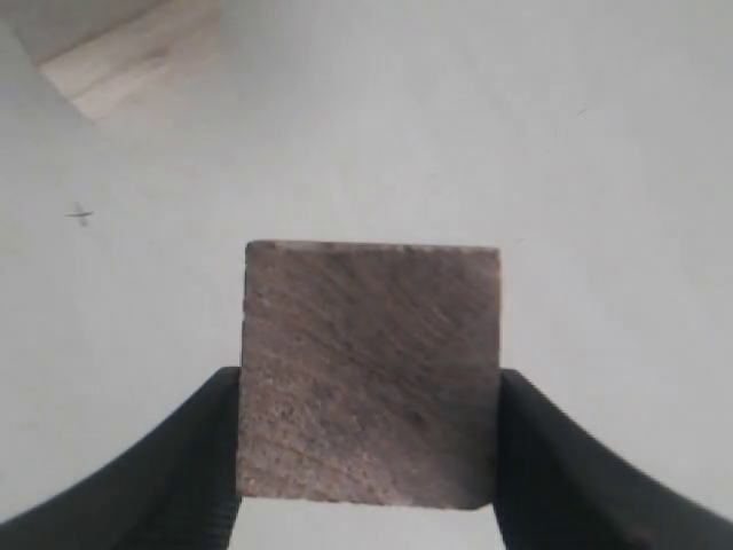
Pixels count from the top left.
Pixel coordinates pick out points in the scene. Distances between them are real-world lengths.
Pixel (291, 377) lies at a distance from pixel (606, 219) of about 8 inches.
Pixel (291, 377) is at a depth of 4 inches.
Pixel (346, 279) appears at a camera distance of 4 inches.
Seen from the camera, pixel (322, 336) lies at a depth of 4 inches.
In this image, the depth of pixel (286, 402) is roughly 4 inches.
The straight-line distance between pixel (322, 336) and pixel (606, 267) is 8 inches.
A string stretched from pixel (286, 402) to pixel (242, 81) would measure 7 inches.
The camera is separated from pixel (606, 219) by 10 inches.
